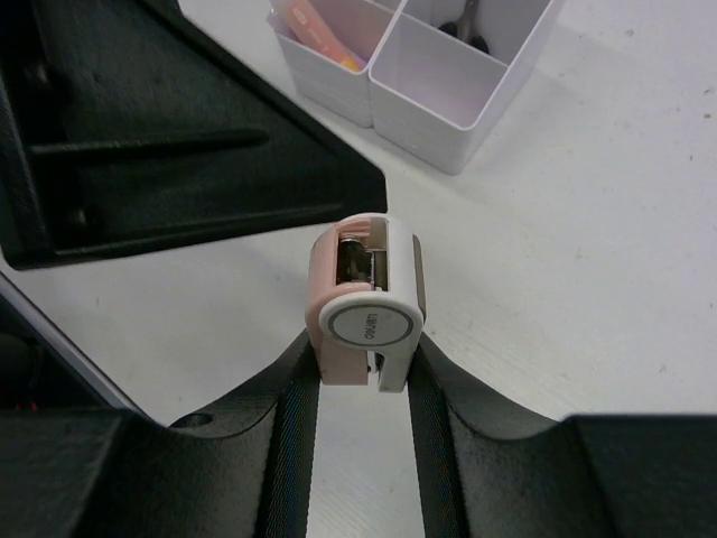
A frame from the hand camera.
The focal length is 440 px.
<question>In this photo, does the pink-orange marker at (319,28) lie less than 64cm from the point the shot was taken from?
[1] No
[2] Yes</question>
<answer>[2]</answer>
